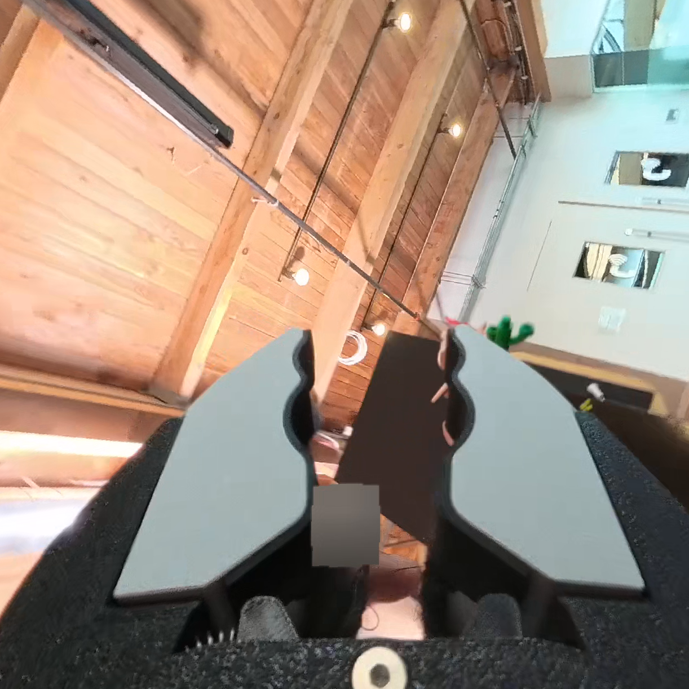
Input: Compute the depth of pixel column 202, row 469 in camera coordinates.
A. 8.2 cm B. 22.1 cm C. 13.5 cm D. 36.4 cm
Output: A
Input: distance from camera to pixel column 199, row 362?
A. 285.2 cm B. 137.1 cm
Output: A
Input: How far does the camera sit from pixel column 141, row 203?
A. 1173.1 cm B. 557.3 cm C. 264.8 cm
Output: C
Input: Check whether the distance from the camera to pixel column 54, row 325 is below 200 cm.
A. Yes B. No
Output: B
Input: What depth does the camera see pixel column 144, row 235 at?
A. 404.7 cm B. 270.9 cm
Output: B
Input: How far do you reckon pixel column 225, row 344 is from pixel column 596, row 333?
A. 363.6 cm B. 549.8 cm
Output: A
